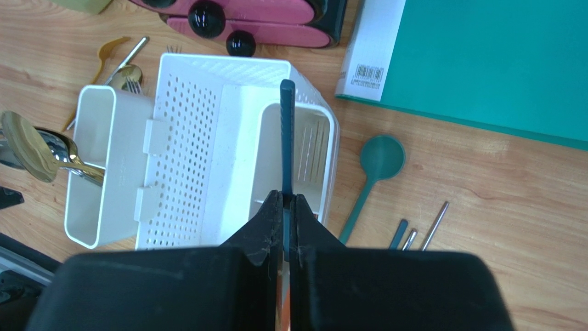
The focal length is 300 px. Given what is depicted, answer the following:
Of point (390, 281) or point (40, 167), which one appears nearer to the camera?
point (390, 281)

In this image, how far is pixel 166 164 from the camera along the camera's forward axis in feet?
0.915

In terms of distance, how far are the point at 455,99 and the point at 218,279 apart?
282mm

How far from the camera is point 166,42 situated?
0.375 m

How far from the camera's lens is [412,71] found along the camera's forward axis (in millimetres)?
269

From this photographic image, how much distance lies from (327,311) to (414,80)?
10.96 inches

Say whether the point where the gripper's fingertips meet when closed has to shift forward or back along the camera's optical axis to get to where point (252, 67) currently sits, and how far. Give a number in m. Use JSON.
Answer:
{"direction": "forward", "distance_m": 0.099}

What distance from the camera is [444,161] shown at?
27.6cm

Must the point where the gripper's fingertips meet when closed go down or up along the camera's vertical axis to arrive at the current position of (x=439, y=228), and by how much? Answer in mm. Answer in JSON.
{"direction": "down", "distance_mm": 43}

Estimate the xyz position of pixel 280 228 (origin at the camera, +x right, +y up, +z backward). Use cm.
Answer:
(-0.3, -2.1, -9.9)

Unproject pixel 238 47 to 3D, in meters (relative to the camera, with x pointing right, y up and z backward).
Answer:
(-0.052, 0.117, -0.295)

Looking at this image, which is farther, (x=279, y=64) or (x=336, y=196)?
(x=336, y=196)

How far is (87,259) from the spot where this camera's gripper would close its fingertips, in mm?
118

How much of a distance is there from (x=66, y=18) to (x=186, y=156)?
330mm

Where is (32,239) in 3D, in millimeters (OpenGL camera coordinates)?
(-404, -118, -459)

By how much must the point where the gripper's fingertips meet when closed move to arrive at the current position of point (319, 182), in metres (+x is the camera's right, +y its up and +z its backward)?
(0.032, -0.001, -0.161)

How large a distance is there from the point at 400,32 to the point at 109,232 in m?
0.305

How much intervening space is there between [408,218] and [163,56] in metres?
0.269

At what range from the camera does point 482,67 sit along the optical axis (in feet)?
0.824

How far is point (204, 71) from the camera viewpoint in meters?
0.293

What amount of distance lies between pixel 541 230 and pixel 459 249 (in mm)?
67

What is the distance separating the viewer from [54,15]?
1.441 feet

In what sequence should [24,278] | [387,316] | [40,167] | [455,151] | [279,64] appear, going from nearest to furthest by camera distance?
[387,316], [40,167], [279,64], [455,151], [24,278]

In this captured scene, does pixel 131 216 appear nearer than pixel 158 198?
Yes

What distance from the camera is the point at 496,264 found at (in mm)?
263

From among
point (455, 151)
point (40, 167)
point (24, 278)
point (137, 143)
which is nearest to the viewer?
point (40, 167)

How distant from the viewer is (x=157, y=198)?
0.901 ft
